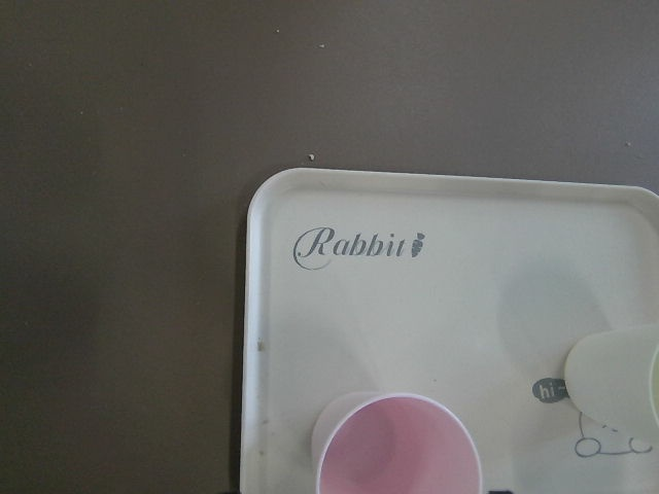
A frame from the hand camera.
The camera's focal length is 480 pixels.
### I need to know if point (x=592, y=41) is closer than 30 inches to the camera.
Yes

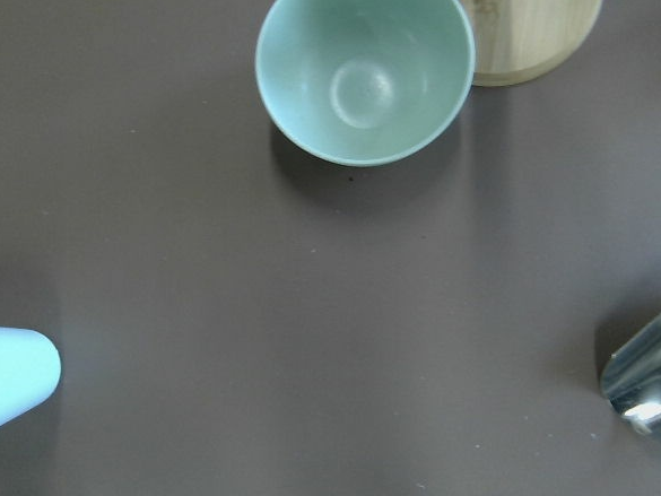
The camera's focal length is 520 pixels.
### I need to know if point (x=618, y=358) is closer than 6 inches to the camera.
No

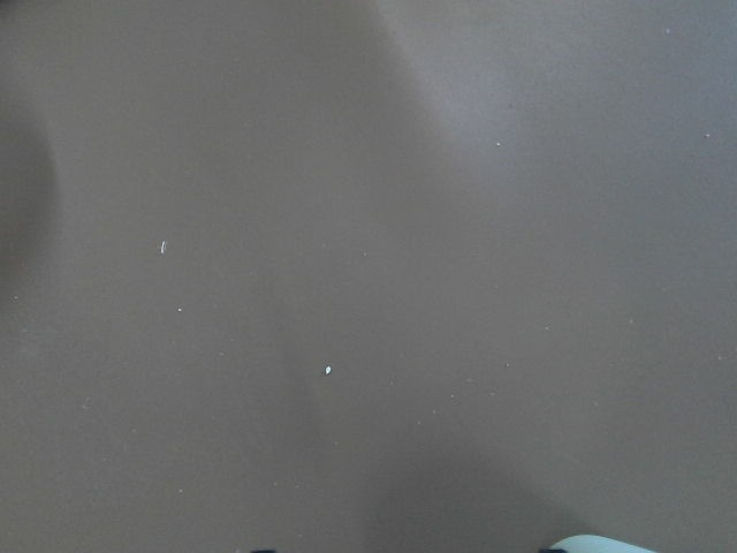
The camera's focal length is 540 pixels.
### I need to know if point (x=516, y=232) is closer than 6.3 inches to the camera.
No

